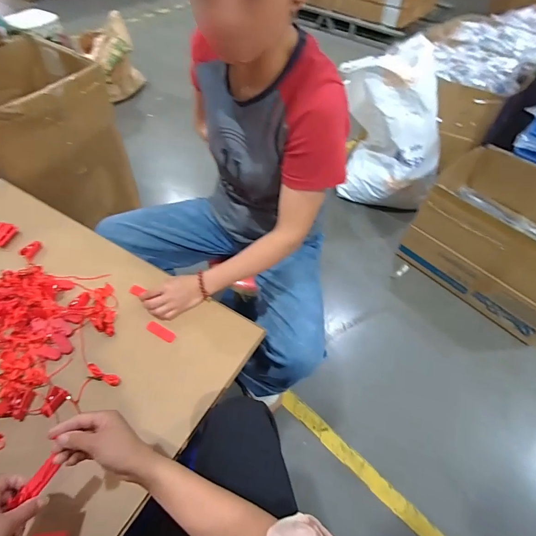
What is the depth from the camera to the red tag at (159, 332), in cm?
68.7
